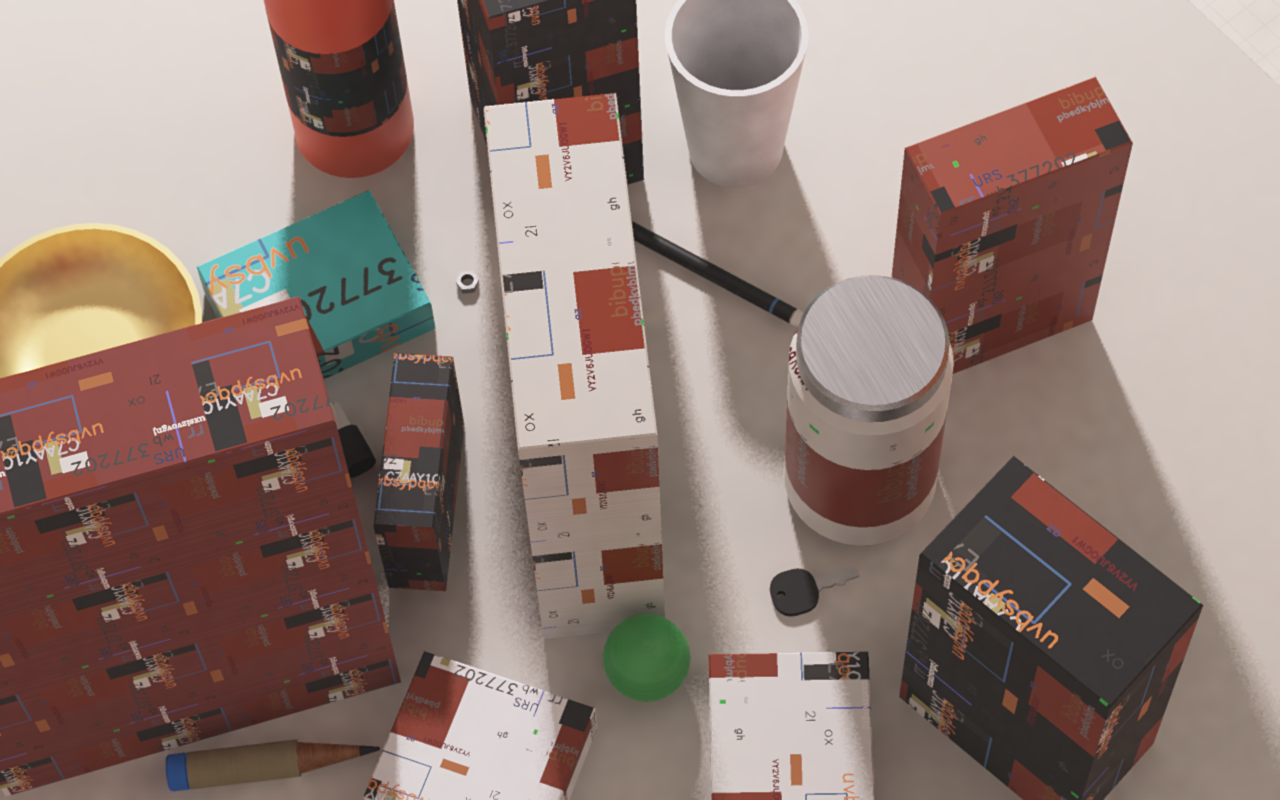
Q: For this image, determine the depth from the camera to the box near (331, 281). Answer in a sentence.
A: The camera is 1.52 m from the box near (331, 281).
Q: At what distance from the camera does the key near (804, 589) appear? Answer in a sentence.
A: The key near (804, 589) sits about 1.47 m away.
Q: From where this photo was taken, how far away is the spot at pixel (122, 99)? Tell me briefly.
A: Around 1.60 m.
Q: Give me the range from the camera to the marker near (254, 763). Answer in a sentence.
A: It's about 1.43 m away.
